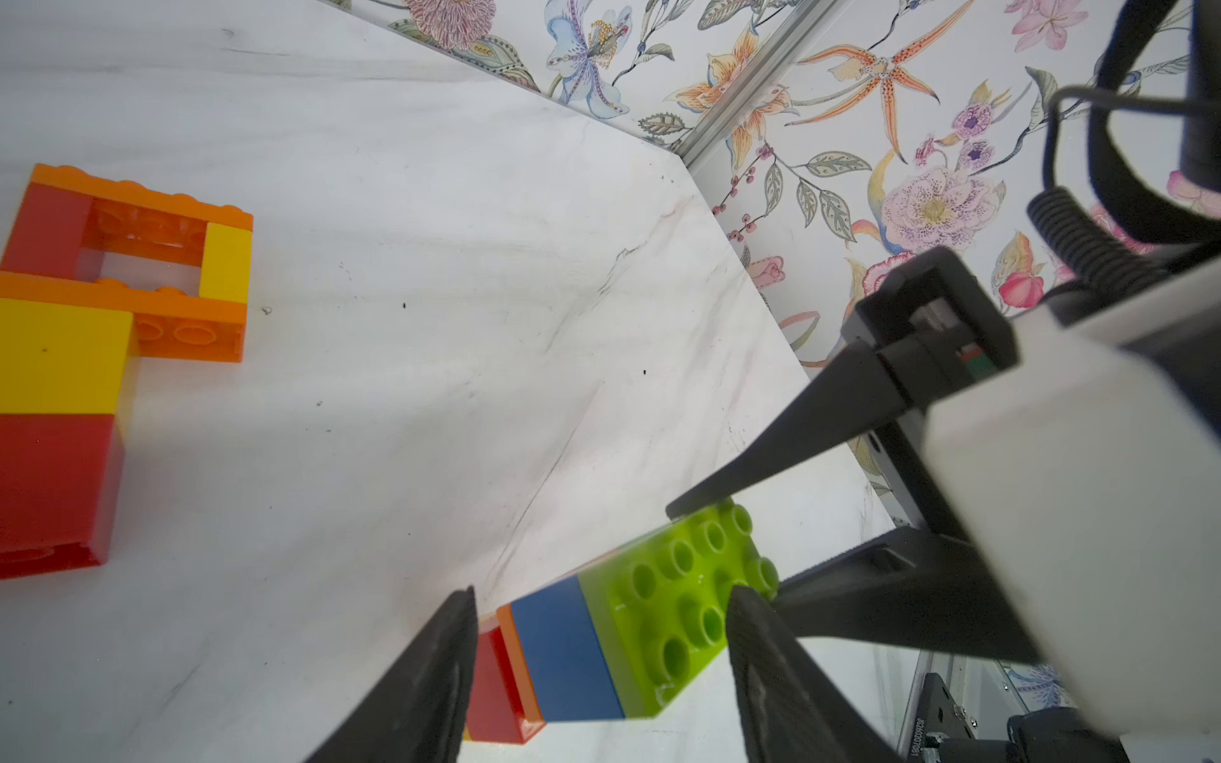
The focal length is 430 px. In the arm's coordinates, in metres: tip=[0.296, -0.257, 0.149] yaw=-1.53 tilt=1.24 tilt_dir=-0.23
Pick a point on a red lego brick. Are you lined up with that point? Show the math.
Red lego brick: pixel (498, 729)
Going straight down, the gripper lands at: (585, 619)
Error right in the image ~ 0.015 m (measured in the arm's xy plane; from this camera angle, the point appears left of the landing spot)
Error up in the image ~ -0.018 m
Image right, in the arm's axes = (cos(yaw), sin(yaw)) = (cos(-1.53), sin(-1.53)) = (0.041, -0.999)
Image up, in the arm's axes = (-sin(yaw), cos(yaw)) = (0.999, 0.041)
Move = error right * image right + error up * image up = 0.015 * (0.041, -0.999) + (-0.018) * (0.999, 0.041) = (-0.017, -0.016) m
Goal = tip + move = (0.296, -0.257) + (-0.017, -0.016) = (0.279, -0.273) m
Distance to move = sqrt((-0.017)**2 + (-0.016)**2) = 0.023 m
Lined up (within 0.02 m)? 0.023 >= 0.02, so no
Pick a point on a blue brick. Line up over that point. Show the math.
Blue brick: pixel (566, 669)
Going straight down, the gripper lands at: (585, 619)
Error right in the image ~ 0.006 m (measured in the arm's xy plane; from this camera angle, the point appears left of the landing spot)
Error up in the image ~ -0.007 m
Image right, in the arm's axes = (cos(yaw), sin(yaw)) = (cos(-1.53), sin(-1.53)) = (0.041, -0.999)
Image up, in the arm's axes = (-sin(yaw), cos(yaw)) = (0.999, 0.041)
Move = error right * image right + error up * image up = 0.006 * (0.041, -0.999) + (-0.007) * (0.999, 0.041) = (-0.007, -0.006) m
Goal = tip + move = (0.296, -0.257) + (-0.007, -0.006) = (0.289, -0.263) m
Distance to move = sqrt((-0.007)**2 + (-0.006)**2) = 0.009 m
Lined up to begin with (within 0.02 m)? 0.009 < 0.02, so yes
